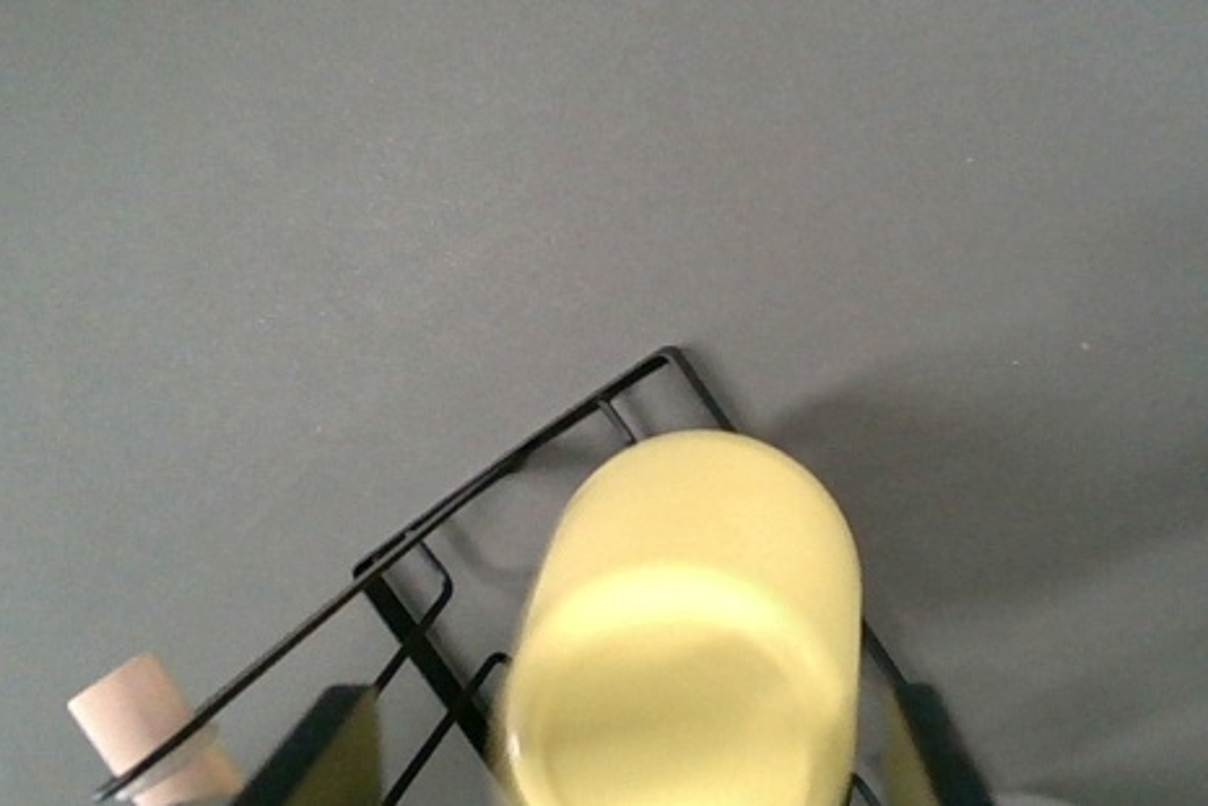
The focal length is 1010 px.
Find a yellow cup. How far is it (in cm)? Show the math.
Location: (679, 692)
Edge pixels: (509, 672), (854, 690)
Apparent size = √((854 - 509)² + (690 - 672)²) = 345 px
Physical size ≈ 5.9 cm
Distance from the camera = focal length · physical size / apparent size = 1010 · 5.9 / 345 = 17.3 cm
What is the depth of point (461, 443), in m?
0.33
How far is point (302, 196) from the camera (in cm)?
32.1
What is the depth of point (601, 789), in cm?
17.0
